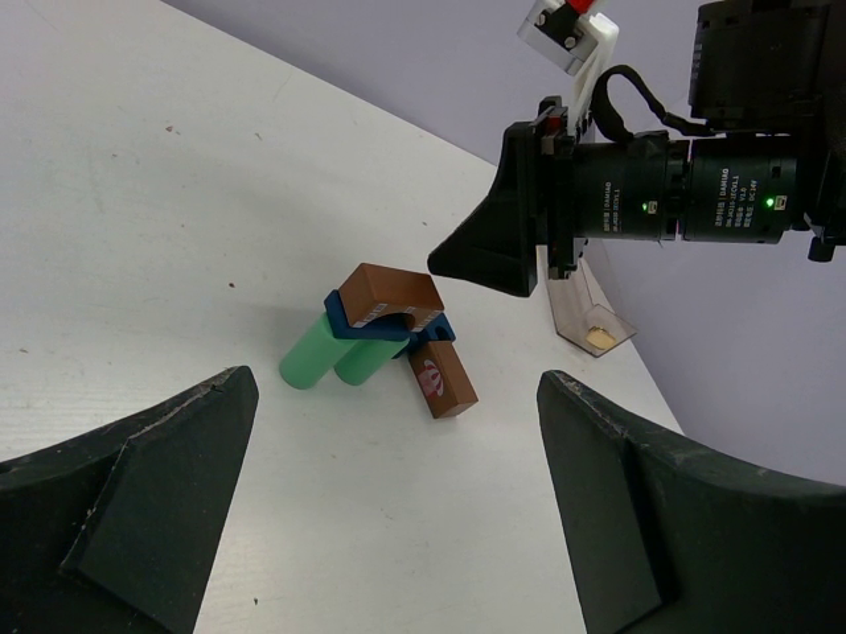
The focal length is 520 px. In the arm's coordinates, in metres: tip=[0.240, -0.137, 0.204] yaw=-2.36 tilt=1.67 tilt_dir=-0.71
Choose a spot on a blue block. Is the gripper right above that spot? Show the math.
Blue block: at (389, 329)
Spot straight below the gripper: (169, 577)
Offset right in the image ≈ 0.067 m
Offset up in the image ≈ 0.149 m
Image right, in the arm's axes = (cos(yaw), sin(yaw)) = (cos(-2.36), sin(-2.36)) = (-0.710, -0.704)
Image up, in the arm's axes = (-sin(yaw), cos(yaw)) = (0.704, -0.710)
Move = offset right * image right + offset up * image up = 0.067 * (-0.710, -0.704) + 0.149 * (0.704, -0.710) = (0.057, -0.153) m
New position = tip + move = (0.240, -0.137) + (0.057, -0.153) = (0.297, -0.290) m
Distance to move = sqrt(0.057^2 + (-0.153)^2) = 0.163 m
Lined up (within 0.02 m)? 0.163 >= 0.02, so no
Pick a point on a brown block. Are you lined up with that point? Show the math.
Brown block: at (442, 377)
Spot straight below the gripper: (169, 577)
Offset right in the image ≈ 0.151 m
Offset up in the image ≈ 0.184 m
Image right, in the arm's axes = (cos(yaw), sin(yaw)) = (cos(-2.36), sin(-2.36)) = (-0.710, -0.704)
Image up, in the arm's axes = (-sin(yaw), cos(yaw)) = (0.704, -0.710)
Move = offset right * image right + offset up * image up = 0.151 * (-0.710, -0.704) + 0.184 * (0.704, -0.710) = (0.022, -0.237) m
New position = tip + move = (0.240, -0.137) + (0.022, -0.237) = (0.262, -0.374) m
Distance to move = sqrt(0.022^2 + (-0.237)^2) = 0.238 m
Lined up (within 0.02 m)? 0.238 >= 0.02, so no
